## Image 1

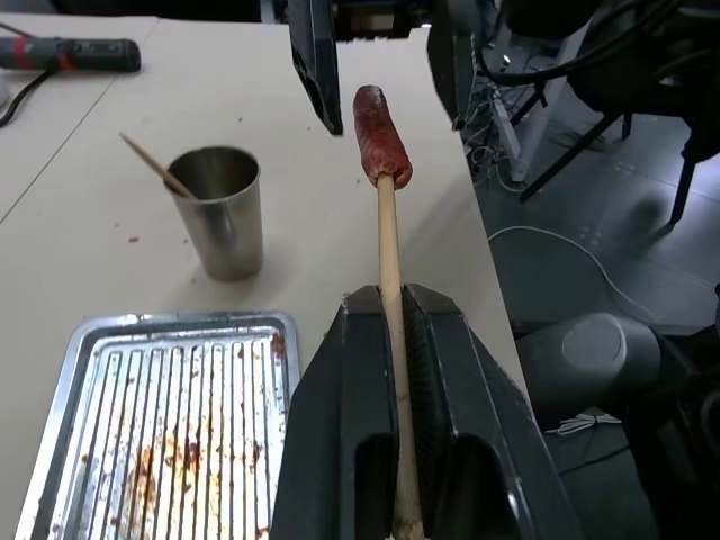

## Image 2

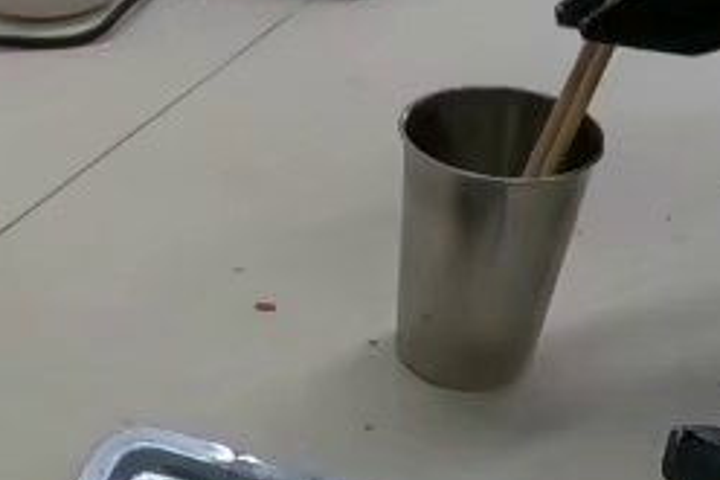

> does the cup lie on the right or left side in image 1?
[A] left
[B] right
A
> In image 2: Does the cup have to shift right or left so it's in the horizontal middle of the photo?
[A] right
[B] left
B
